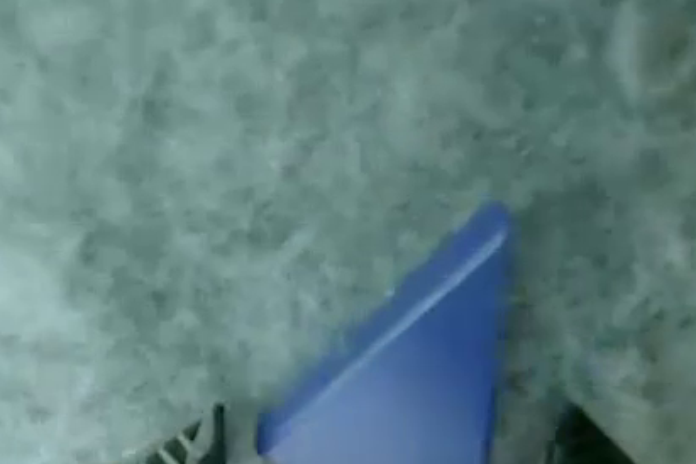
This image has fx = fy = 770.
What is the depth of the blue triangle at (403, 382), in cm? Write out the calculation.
Physical size ≈ 3.2 cm
Edge pixels: (303, 373), (495, 392)
Apparent size = √((495 - 303)² + (392 - 373)²) = 193 px
Distance = focal length · physical size / apparent size = 770 · 3.2 / 193 = 12.8 cm
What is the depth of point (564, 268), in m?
0.122
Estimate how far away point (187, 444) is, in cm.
11.4
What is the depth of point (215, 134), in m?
0.114
